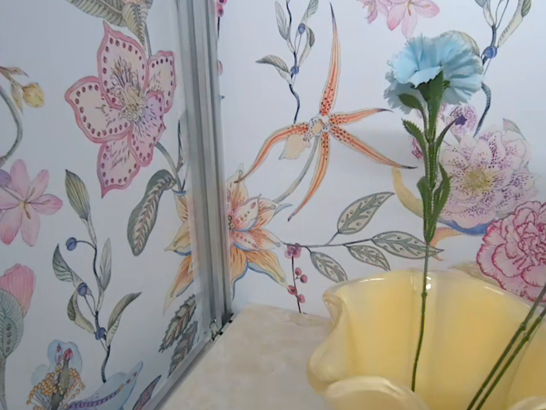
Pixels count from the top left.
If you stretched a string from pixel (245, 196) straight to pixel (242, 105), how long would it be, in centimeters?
12 centimeters

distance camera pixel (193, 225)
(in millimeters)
600 millimeters

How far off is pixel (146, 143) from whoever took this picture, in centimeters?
50 centimeters

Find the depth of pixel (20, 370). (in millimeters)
381 millimeters

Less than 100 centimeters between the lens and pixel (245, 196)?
yes

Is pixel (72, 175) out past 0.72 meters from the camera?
no

